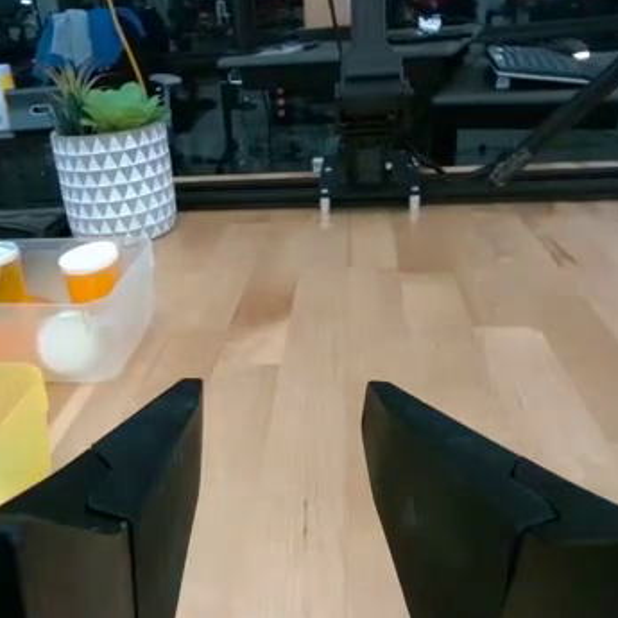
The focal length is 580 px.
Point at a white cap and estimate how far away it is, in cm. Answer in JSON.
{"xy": [94, 257], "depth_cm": 45.2}
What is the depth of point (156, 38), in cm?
313.9
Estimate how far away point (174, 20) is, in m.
3.099
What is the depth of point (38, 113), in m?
1.973
